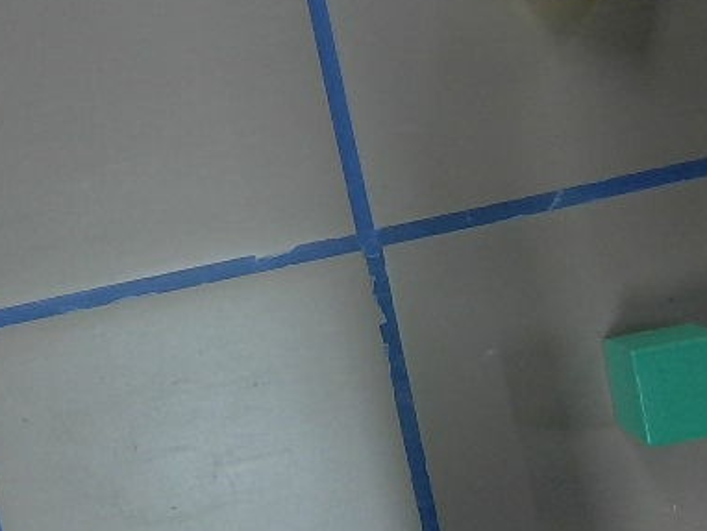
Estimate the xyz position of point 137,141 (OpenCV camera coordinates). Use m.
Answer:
(-0.117, -0.067, 0.466)

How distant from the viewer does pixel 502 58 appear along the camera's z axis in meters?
0.465

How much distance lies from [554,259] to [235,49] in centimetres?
20.6

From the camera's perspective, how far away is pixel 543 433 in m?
0.472

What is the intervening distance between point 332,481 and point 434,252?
0.455 feet

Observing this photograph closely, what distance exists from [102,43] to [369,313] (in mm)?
205

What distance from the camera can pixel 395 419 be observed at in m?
0.471

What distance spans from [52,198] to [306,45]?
0.161 metres

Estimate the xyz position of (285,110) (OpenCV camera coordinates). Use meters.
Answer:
(-0.037, -0.084, 0.465)

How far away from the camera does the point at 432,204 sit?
467 mm

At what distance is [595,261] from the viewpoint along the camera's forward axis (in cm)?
46.9

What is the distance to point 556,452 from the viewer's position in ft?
1.549

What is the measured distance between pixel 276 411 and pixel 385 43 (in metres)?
0.209

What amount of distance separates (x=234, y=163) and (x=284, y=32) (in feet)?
0.247

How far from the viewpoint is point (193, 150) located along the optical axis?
1.528 feet

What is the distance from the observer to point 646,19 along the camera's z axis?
46.5 centimetres

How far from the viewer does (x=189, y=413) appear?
0.470 meters

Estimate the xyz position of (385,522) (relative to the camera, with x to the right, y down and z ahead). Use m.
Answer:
(0.018, 0.143, 0.473)
